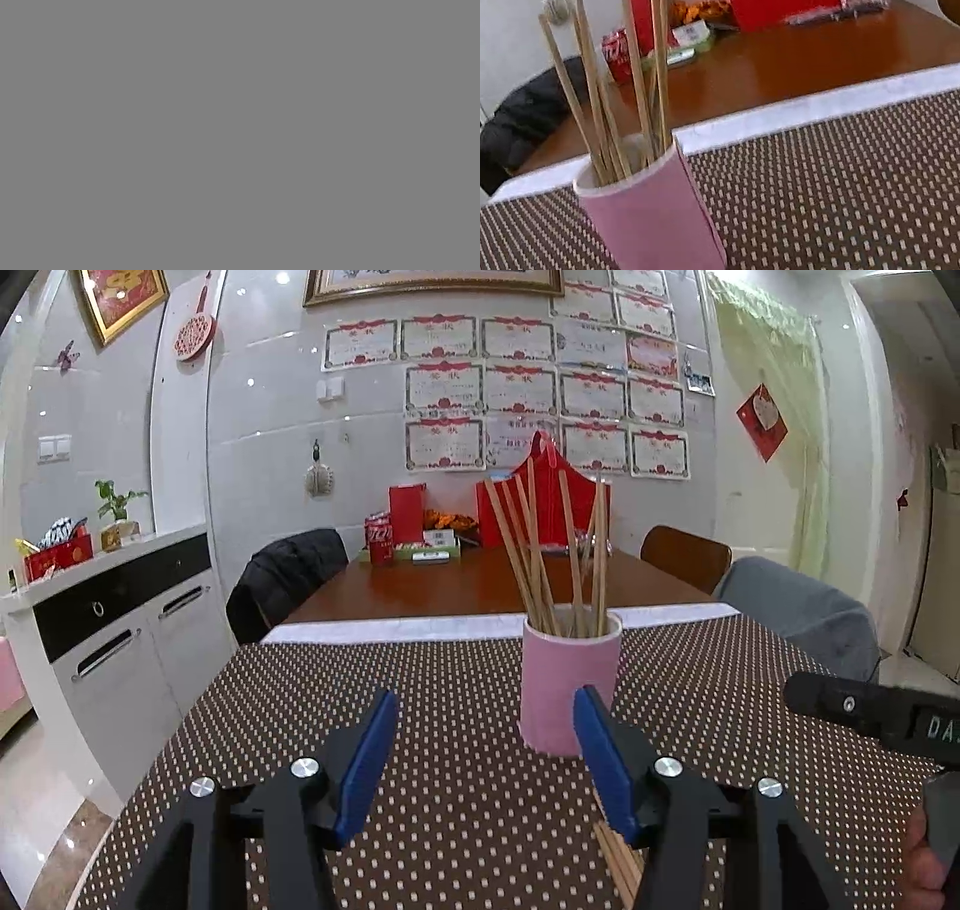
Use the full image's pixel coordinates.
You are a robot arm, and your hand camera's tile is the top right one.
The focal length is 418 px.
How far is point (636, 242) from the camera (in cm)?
27.4
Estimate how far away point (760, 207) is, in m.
0.37
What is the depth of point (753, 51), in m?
0.85
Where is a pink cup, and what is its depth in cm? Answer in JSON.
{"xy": [656, 231], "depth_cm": 27.3}
